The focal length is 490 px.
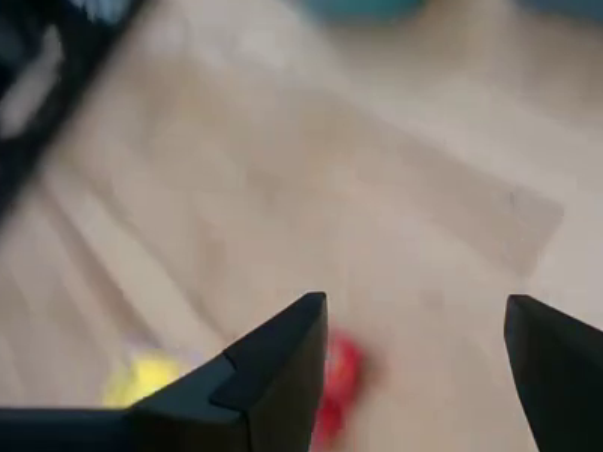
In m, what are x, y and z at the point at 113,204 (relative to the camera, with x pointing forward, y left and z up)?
(0.514, 0.183, 0.021)

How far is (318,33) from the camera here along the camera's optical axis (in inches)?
16.39

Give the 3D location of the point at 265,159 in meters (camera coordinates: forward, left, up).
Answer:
(0.402, 0.027, 0.053)

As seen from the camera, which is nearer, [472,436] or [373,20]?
[472,436]

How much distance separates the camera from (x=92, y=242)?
514mm

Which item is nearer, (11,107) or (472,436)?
(472,436)

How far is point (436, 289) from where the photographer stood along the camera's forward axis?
0.276m

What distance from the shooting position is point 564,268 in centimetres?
23.5

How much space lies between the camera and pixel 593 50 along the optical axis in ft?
0.861

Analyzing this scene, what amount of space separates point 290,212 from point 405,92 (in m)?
0.120

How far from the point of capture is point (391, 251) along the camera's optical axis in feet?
0.992

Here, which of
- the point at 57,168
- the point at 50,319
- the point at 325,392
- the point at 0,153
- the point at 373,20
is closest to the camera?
the point at 325,392

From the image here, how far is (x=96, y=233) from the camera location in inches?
20.28

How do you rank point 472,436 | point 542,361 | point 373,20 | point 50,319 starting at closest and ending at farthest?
1. point 542,361
2. point 472,436
3. point 373,20
4. point 50,319

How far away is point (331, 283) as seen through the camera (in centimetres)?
32.3

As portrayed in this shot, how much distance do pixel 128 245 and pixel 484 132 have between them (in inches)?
13.29

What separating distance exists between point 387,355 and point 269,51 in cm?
29.7

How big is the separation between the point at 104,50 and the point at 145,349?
402mm

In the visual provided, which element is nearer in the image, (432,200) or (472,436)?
(472,436)

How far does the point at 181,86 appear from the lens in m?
0.516

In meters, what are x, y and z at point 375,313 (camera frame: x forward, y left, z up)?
(0.295, -0.046, -0.054)

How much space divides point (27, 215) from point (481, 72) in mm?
544

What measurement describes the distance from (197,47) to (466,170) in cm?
34.7
